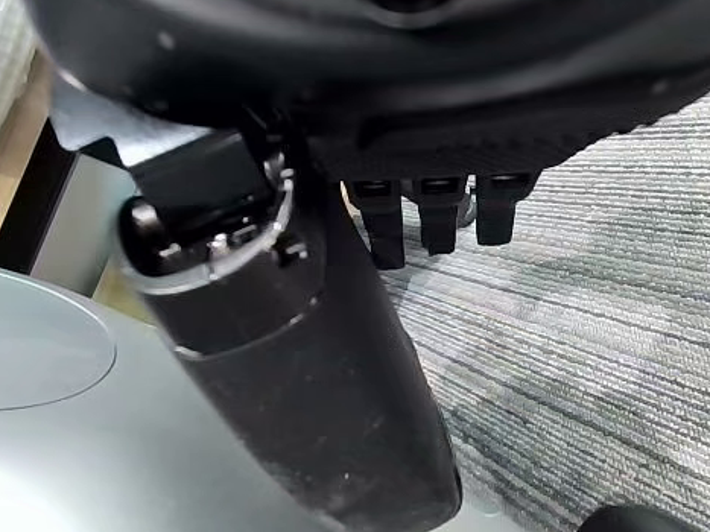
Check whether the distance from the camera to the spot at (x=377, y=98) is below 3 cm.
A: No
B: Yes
A: No
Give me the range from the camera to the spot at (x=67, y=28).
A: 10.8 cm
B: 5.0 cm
B: 5.0 cm
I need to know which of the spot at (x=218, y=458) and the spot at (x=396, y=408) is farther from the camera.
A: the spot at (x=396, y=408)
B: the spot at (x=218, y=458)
B: the spot at (x=218, y=458)
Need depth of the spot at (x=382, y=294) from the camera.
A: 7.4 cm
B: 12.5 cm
A: 7.4 cm
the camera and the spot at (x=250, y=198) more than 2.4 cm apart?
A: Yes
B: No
A: Yes
